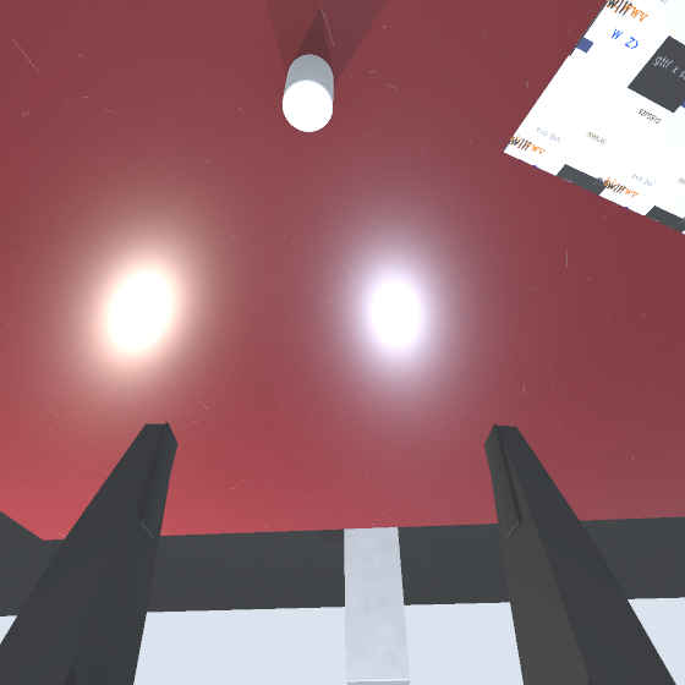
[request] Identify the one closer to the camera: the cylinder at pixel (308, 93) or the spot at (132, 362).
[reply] cylinder at pixel (308, 93)
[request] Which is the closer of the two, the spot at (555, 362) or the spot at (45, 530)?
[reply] spot at (555, 362)
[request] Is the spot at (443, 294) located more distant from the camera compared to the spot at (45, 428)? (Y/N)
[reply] N
